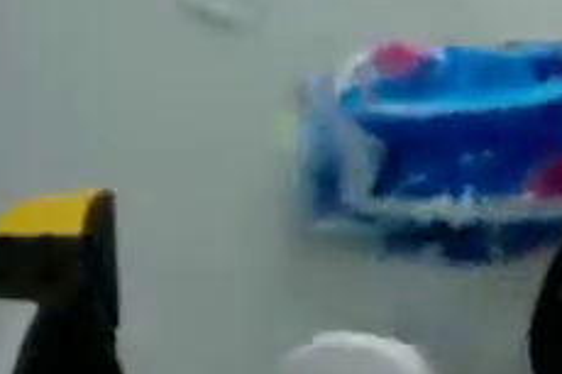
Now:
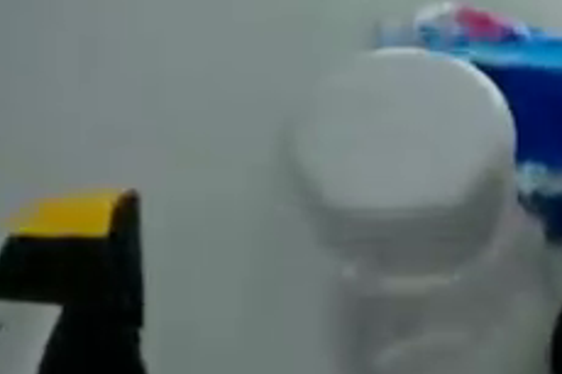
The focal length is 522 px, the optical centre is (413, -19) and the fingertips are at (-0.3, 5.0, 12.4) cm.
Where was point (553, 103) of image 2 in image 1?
[484, 140]
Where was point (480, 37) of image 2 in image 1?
[399, 78]
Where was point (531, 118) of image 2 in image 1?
[465, 155]
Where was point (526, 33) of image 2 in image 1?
[443, 56]
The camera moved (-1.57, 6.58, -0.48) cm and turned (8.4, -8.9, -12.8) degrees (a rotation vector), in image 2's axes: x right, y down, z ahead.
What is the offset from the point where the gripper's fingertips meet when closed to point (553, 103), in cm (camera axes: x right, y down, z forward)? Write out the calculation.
Same point in image 1: (484, 140)
Lens distortion: small
With the camera's turn undone = (484, 140) rotated by (-8.4, 8.9, 12.8) degrees = (525, 257)
Disparity in y = 257 - 103 = 154 px
Pixels from centre = 257 - (-19) = 276 px
Depth = (focal length × move down - pixels from centre × move ahead) / disparity = (522 × 6.58 - 276 × (-0.48)) / 154 = (3434.76 - (-132.48)) / 154 = 3567.24 / 154 = 23.2 cm
Right of the camera ≈ 6.5 cm
Down from the camera ≈ 5.7 cm
From the fingertips = (right, down, depth) - fingertips = (6.5, 5.7, 23.2) - (-0.3, 5.0, 12.4) = (6.8, 0.7, 10.8) cm
Would closing now pinch that exact spot? no
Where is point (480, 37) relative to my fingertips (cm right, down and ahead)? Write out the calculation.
Same point in image 1: (399, 78)
Lens distortion: small
With the camera's turn undone = (399, 78) rotated by (-8.4, 8.9, 12.8) degrees = (450, 164)
Disparity in y = 164 - 37 = 127 px
Pixels from centre = 164 - (-19) = 183 px
Depth = (focal length × move down - pixels from centre × move ahead) / disparity = (522 × 6.58 - 183 × (-0.48)) / 127 = (3434.76 - (-87.84)) / 127 = 3522.6 / 127 = 27.7 cm
Right of the camera = (x - centre x) × depth / focal length = (480 - 413) × 27.7 / 522 = 3.6 cm
Down from the camera = (y - centre y) × depth / focal length = (37 - (-19)) × 27.7 / 522 = 3.0 cm
From the fingertips = (right, down, depth) - fingertips = (3.6, 3.0, 27.7) - (-0.3, 5.0, 12.4) = (3.9, -2.0, 15.3) cm
Would closing now pinch that exact spot? no
